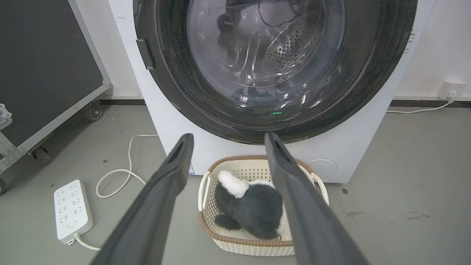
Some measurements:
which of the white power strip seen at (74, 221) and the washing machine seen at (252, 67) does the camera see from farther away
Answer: the white power strip
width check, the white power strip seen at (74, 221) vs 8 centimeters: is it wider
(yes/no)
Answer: yes
